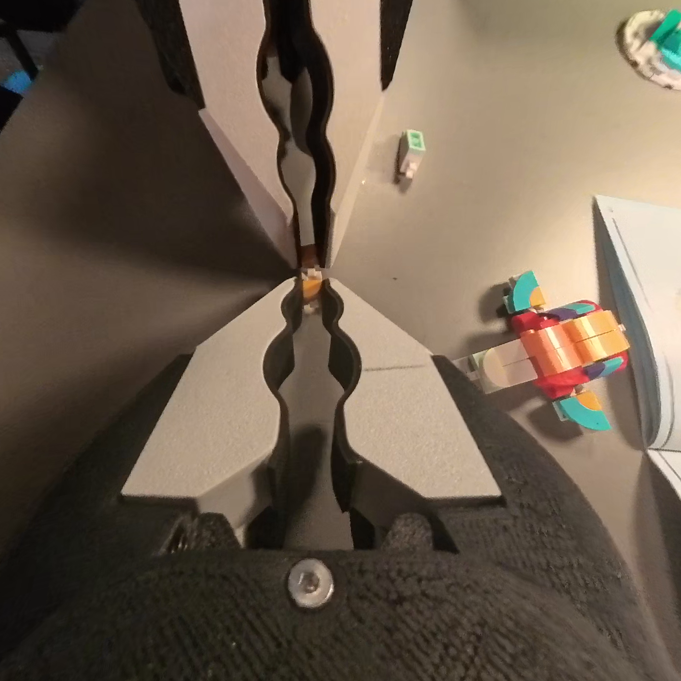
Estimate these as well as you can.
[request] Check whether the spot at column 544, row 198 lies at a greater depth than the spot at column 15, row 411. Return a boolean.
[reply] True
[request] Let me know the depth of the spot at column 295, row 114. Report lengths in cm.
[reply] About 18.2 centimetres
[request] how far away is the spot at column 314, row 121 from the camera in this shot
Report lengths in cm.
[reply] About 13.3 centimetres
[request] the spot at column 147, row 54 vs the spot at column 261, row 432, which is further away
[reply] The spot at column 147, row 54
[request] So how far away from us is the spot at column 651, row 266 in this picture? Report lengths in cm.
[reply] About 19.6 centimetres
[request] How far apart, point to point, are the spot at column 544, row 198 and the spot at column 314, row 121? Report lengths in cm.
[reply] About 13.4 centimetres
